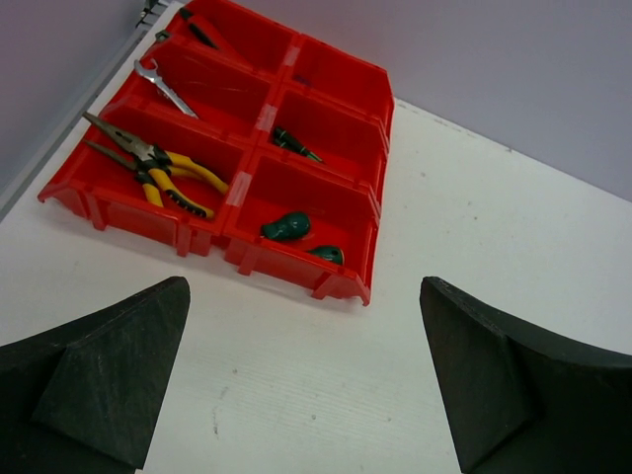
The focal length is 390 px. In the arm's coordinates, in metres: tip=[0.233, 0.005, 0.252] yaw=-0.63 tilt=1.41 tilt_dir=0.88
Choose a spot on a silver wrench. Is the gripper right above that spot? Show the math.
Silver wrench: at (150, 74)
Where the gripper would land: (224, 388)
Offset right in the image ~ -0.134 m
Offset up in the image ~ 0.344 m
Image right, in the arm's axes = (cos(yaw), sin(yaw)) = (cos(-0.63), sin(-0.63)) = (0.808, -0.589)
Image up, in the arm's axes = (-sin(yaw), cos(yaw)) = (0.589, 0.808)
Move = offset right * image right + offset up * image up = -0.134 * (0.808, -0.589) + 0.344 * (0.589, 0.808) = (0.094, 0.357) m
New position = tip + move = (0.233, 0.005) + (0.094, 0.357) = (0.327, 0.362) m
Length of the move = sqrt(0.094**2 + 0.357**2) = 0.369 m
Lined up (within 0.02 m)? 0.369 >= 0.02, so no
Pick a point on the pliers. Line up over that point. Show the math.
Pliers: at (154, 163)
Where the gripper would land: (224, 388)
Offset right in the image ~ -0.103 m
Offset up in the image ~ 0.211 m
Image right, in the arm's axes = (cos(yaw), sin(yaw)) = (cos(-0.63), sin(-0.63)) = (0.808, -0.589)
Image up, in the arm's axes = (-sin(yaw), cos(yaw)) = (0.589, 0.808)
Move = offset right * image right + offset up * image up = -0.103 * (0.808, -0.589) + 0.211 * (0.589, 0.808) = (0.041, 0.231) m
New position = tip + move = (0.233, 0.005) + (0.041, 0.231) = (0.274, 0.236) m
Length of the move = sqrt(0.041**2 + 0.231**2) = 0.235 m
Lined up before the move (within 0.02 m)? 0.235 >= 0.02, so no
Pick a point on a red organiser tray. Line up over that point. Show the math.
Red organiser tray: at (271, 76)
Where the gripper would land: (224, 388)
Offset right in the image ~ 0.008 m
Offset up in the image ~ 0.362 m
Image right, in the arm's axes = (cos(yaw), sin(yaw)) = (cos(-0.63), sin(-0.63)) = (0.808, -0.589)
Image up, in the arm's axes = (-sin(yaw), cos(yaw)) = (0.589, 0.808)
Move = offset right * image right + offset up * image up = 0.008 * (0.808, -0.589) + 0.362 * (0.589, 0.808) = (0.220, 0.288) m
New position = tip + move = (0.233, 0.005) + (0.220, 0.288) = (0.453, 0.293) m
Length of the move = sqrt(0.220**2 + 0.288**2) = 0.362 m
Lined up before the move (within 0.02 m)? 0.362 >= 0.02, so no
